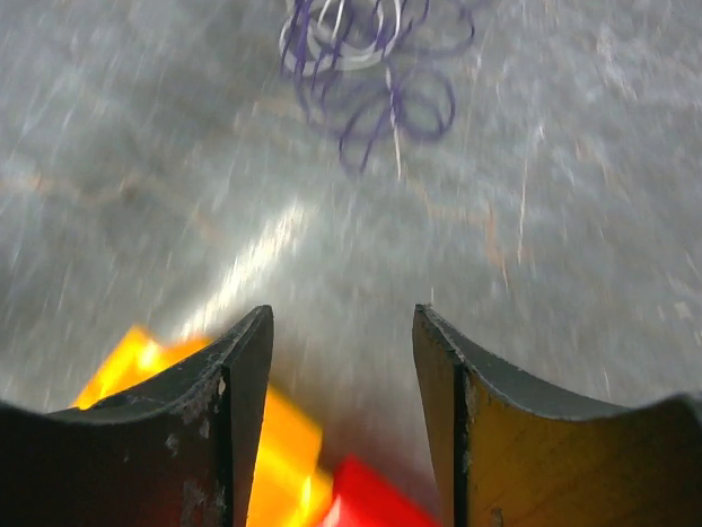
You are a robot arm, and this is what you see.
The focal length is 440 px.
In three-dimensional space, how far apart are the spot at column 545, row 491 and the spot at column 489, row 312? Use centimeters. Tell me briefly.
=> That's roughly 22.1 cm.
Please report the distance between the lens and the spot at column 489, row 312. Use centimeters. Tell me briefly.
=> 27.1 cm.
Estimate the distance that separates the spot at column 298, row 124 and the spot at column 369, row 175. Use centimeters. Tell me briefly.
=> That's roughly 5.6 cm.
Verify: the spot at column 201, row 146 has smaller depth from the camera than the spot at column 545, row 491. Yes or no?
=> no
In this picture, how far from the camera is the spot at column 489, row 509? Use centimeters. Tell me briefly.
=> Somewhere near 7.4 cm.
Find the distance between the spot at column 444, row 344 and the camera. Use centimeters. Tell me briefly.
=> Roughly 10.7 cm from the viewpoint.
